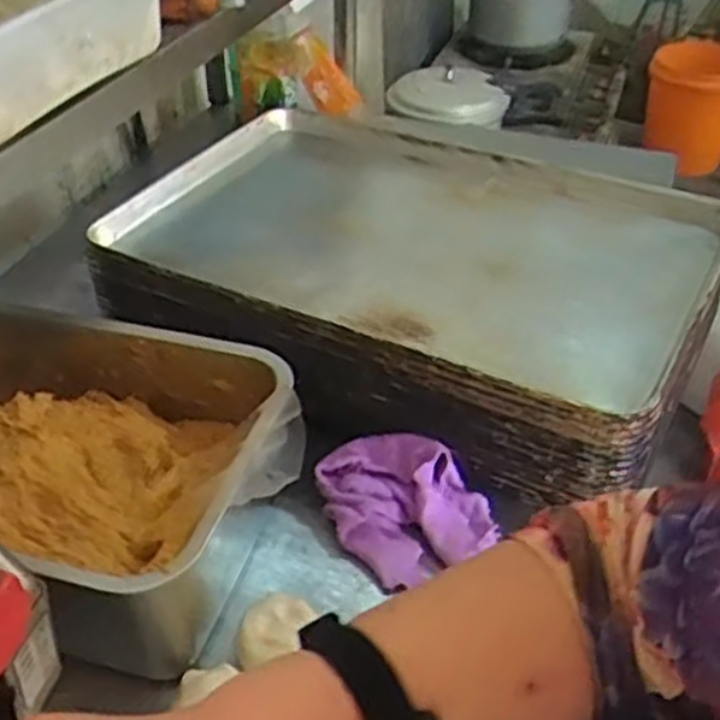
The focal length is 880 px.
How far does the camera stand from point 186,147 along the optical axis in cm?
154.7

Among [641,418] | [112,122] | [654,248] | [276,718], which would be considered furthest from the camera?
[112,122]

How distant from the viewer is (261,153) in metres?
1.133

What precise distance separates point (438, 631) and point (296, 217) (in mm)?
732

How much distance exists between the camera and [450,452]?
0.791 m

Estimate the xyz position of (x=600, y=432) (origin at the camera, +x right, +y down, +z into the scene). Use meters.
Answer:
(0.194, 0.059, 0.710)

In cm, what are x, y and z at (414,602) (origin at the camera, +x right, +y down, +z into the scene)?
(2.4, 10.4, 37.4)

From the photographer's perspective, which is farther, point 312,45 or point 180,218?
point 312,45

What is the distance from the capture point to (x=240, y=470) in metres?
0.603

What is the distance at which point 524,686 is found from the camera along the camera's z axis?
36.0 cm

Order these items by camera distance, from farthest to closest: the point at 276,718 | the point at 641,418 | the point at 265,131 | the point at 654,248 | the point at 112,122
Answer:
the point at 112,122
the point at 265,131
the point at 654,248
the point at 641,418
the point at 276,718

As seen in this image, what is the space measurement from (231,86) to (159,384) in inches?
34.35

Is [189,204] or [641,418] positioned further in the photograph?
[189,204]

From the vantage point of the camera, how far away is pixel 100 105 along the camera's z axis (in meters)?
1.270

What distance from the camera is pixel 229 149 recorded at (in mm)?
1109

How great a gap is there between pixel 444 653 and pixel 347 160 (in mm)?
868

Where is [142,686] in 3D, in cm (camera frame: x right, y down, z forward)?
(-16.6, 25.0, 66.0)

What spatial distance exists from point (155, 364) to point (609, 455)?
39.6cm

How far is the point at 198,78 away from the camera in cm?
145.7

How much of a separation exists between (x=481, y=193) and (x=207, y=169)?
0.333 metres

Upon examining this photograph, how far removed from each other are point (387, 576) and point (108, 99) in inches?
34.17

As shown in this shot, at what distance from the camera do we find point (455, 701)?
0.360 metres
